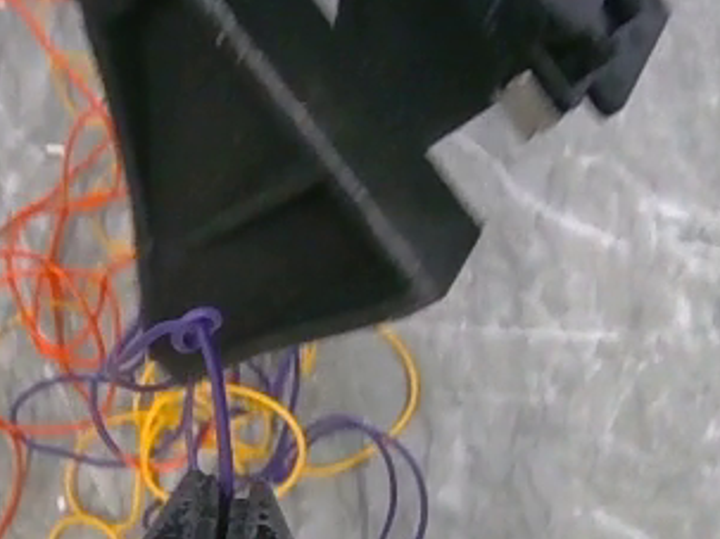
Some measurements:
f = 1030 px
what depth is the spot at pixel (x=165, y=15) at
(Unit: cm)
Approx. 15.3 cm.
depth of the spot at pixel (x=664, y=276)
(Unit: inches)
Approx. 14.0 in.
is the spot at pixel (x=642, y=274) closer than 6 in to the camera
No.
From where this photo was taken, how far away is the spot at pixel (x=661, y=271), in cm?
Approx. 35.6 cm.
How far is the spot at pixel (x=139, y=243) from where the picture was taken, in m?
Approx. 0.178 m.
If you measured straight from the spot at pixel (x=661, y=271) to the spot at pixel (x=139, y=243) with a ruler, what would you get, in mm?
Approx. 226 mm.
